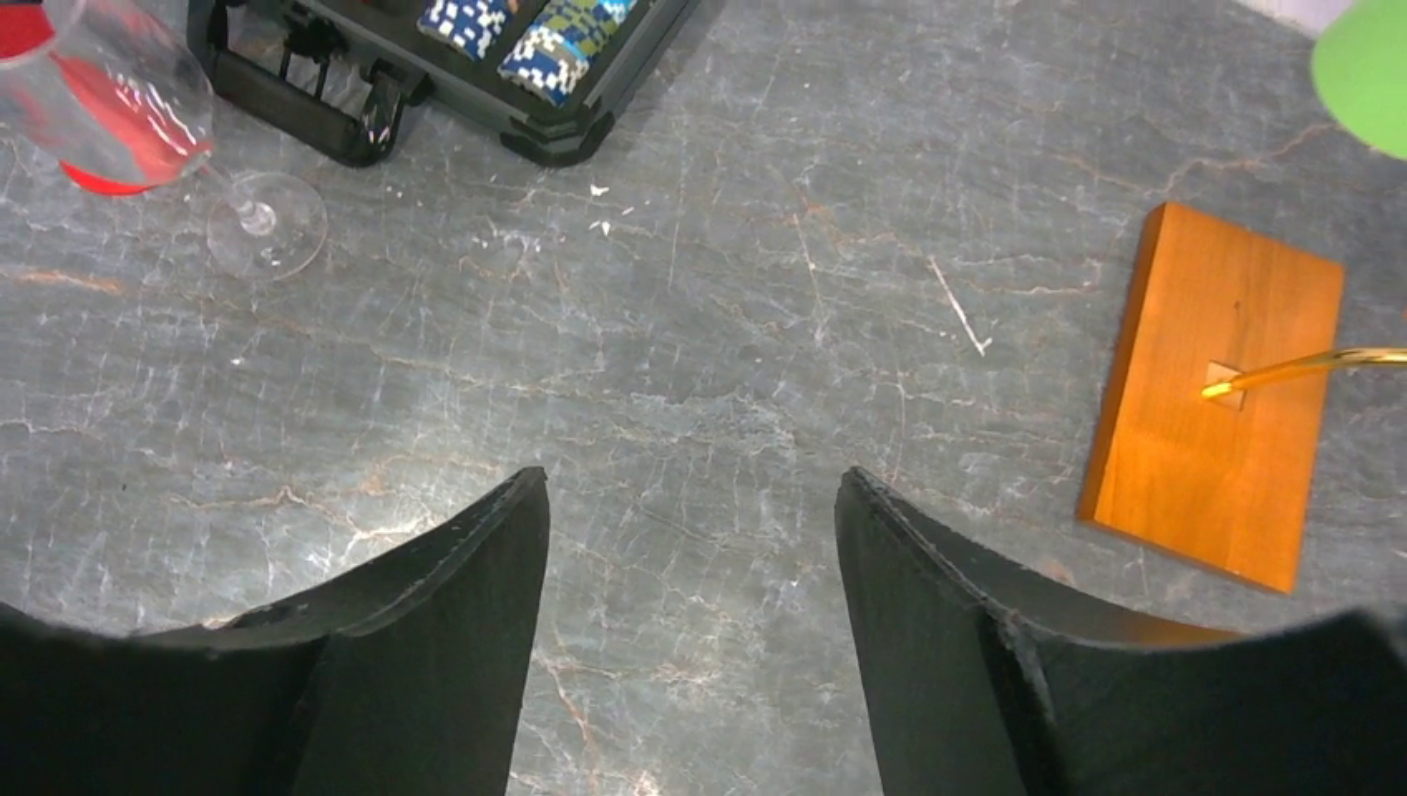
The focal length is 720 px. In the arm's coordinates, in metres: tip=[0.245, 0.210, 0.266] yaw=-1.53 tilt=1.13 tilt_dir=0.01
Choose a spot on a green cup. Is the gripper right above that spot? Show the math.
Green cup: at (1361, 50)
Going straight down, the gripper lands at: (665, 542)
Error right in the image ≈ 0.268 m
Error up in the image ≈ 0.181 m
Image right, in the arm's axes = (cos(yaw), sin(yaw)) = (cos(-1.53), sin(-1.53)) = (0.041, -0.999)
Image up, in the arm's axes = (-sin(yaw), cos(yaw)) = (0.999, 0.041)
Move = error right × image right + error up × image up = 0.268 × (0.041, -0.999) + 0.181 × (0.999, 0.041) = (0.192, -0.260) m
Goal = tip + move = (0.245, 0.210) + (0.192, -0.260) = (0.437, -0.050) m
Length of the move = √(0.192² + (-0.260)²) = 0.323 m
Lined up (within 0.02 m)? 0.323 ≥ 0.02, so no
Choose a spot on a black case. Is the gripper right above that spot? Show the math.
Black case: at (359, 32)
Going straight down, the gripper lands at: (665, 542)
Error right in the image ≈ -0.173 m
Error up in the image ≈ 0.271 m
Image right, in the arm's axes = (cos(yaw), sin(yaw)) = (cos(-1.53), sin(-1.53)) = (0.041, -0.999)
Image up, in the arm's axes = (-sin(yaw), cos(yaw)) = (0.999, 0.041)
Move = error right × image right + error up × image up = -0.173 × (0.041, -0.999) + 0.271 × (0.999, 0.041) = (0.264, 0.184) m
Goal = tip + move = (0.245, 0.210) + (0.264, 0.184) = (0.509, 0.394) m
Length of the move = √(0.264² + 0.184²) = 0.322 m
Lined up (within 0.02 m)? 0.322 ≥ 0.02, so no
